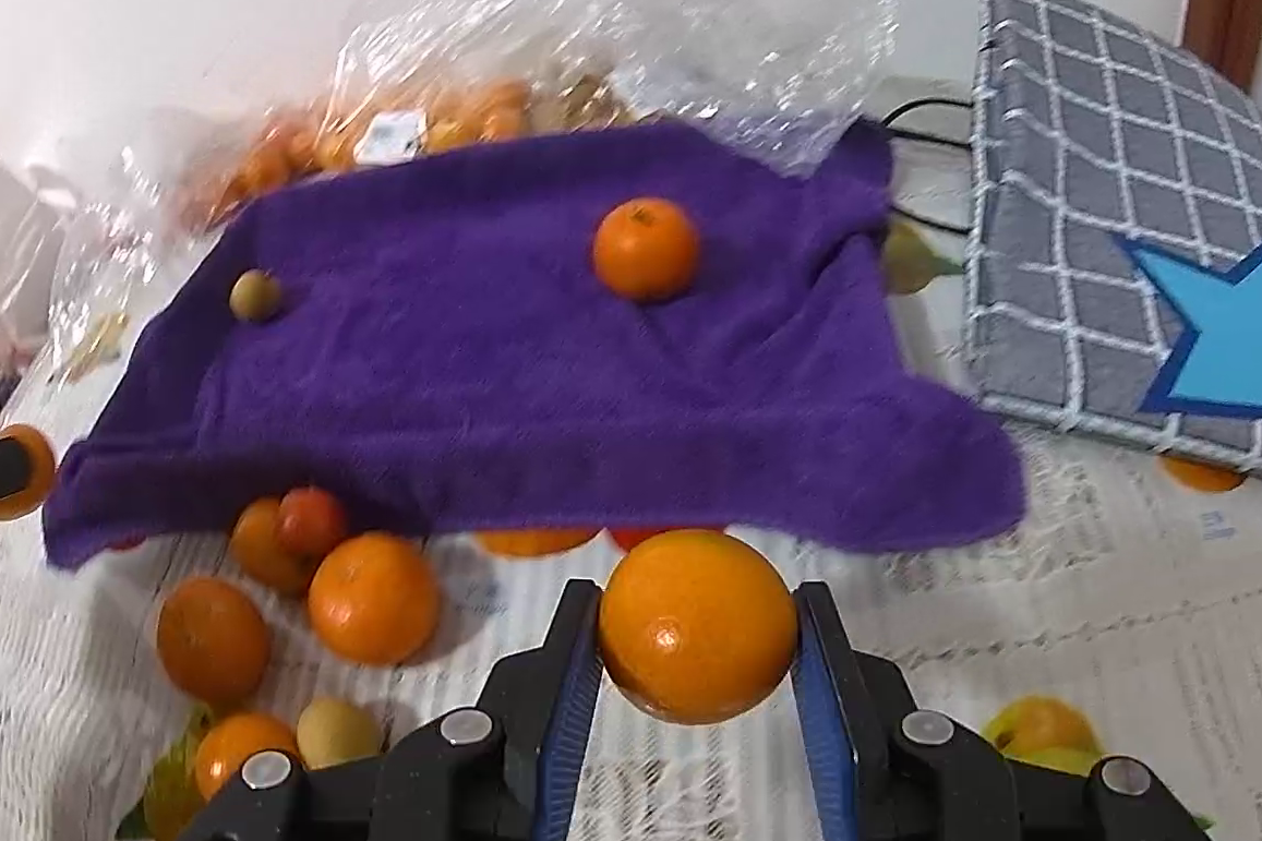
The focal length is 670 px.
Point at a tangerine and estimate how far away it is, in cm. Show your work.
Pixel: (697, 621)
Edges: (599, 626), (796, 626)
Apparent size = 796 - 599 = 197 px
True size ≈ 3.1 cm
Distance = focal length * true size / apparent size = 670 * 3.1 / 197 = 10.5 cm
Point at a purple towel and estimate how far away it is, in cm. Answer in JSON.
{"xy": [449, 370], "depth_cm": 25.5}
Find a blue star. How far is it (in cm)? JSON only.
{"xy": [1256, 350], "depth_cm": 20.5}
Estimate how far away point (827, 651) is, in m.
0.092
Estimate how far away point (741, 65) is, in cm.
31.0
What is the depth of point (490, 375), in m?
0.251
